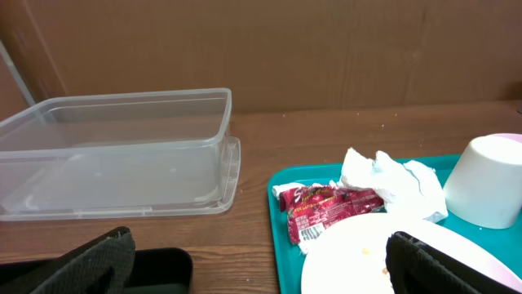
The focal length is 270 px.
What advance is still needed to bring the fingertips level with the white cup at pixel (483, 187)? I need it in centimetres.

Ignoring sideways offset, the white cup at pixel (483, 187) is ahead of the fingertips along the gripper's pointing direction by 16.4 cm.

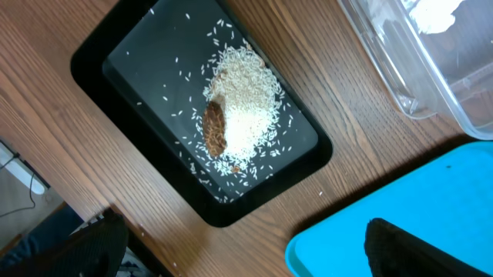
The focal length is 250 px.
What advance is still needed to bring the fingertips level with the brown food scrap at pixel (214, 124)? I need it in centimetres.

Ignoring sideways offset, the brown food scrap at pixel (214, 124) is ahead of the fingertips along the gripper's pointing direction by 19.9 cm.

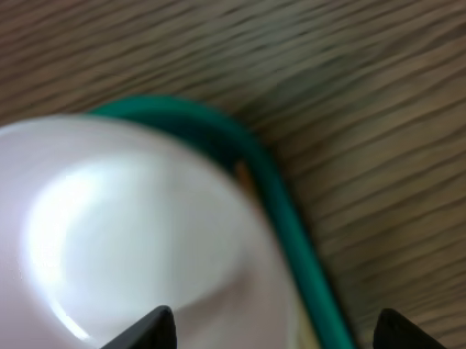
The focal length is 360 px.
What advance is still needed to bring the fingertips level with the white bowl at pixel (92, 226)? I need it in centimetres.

Ignoring sideways offset, the white bowl at pixel (92, 226) is ahead of the fingertips along the gripper's pointing direction by 4.6 cm.

